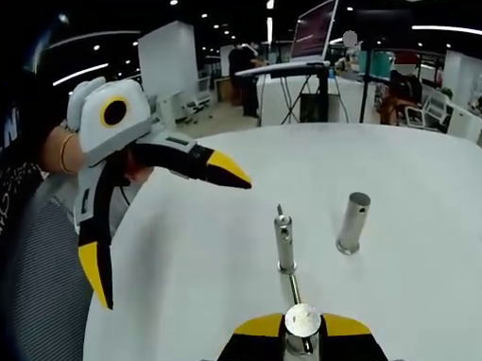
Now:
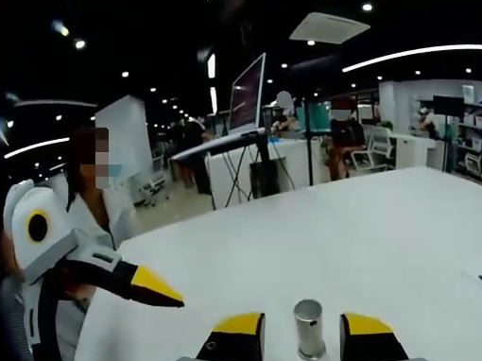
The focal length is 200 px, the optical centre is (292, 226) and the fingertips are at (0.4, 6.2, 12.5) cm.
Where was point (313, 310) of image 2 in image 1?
[363, 200]
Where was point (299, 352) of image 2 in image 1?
[337, 244]
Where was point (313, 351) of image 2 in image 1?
[349, 245]
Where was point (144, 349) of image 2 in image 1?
[186, 234]
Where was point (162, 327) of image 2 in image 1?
[212, 214]
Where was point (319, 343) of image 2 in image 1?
[356, 241]
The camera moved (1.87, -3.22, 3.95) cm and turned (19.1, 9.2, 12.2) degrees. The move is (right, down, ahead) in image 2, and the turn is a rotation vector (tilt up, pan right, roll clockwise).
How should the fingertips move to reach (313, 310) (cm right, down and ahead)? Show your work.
In image 1: (363, 200)
Lens distortion: too large to triangulate
Depth by eye ≈ 12.5 cm
Right of the camera ≈ 1.4 cm
Down from the camera ≈ 5.7 cm
From the fingertips = (right, down, depth) - fingertips = (1.4, 5.7, 12.5) - (0.4, 6.2, 12.5) = (1.0, -0.5, 0.0) cm
Between the fingers? yes
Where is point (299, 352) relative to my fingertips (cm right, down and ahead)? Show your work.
In image 1: (337, 244)
Lens distortion: too large to triangulate
Depth by eye ≈ 15.2 cm
Right of the camera ≈ 0.6 cm
Down from the camera ≈ 11.3 cm
From the fingertips = (right, down, depth) - fingertips = (0.6, 11.3, 15.2) - (0.4, 6.2, 12.5) = (0.2, 5.1, 2.7) cm
Between the fingers? no
